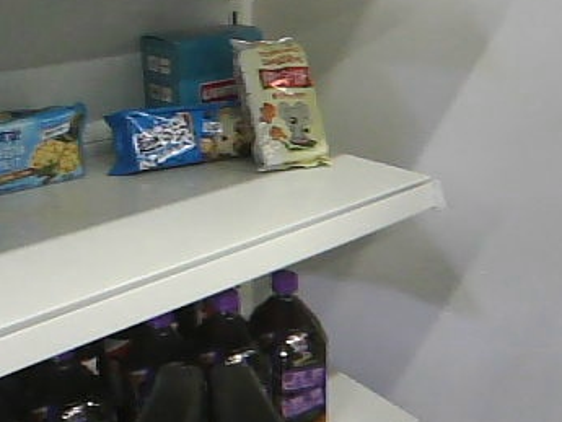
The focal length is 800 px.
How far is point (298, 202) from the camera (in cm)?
85.7
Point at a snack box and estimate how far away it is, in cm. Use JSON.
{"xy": [186, 65], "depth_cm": 99.9}
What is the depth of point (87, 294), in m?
0.651
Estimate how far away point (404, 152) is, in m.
1.044
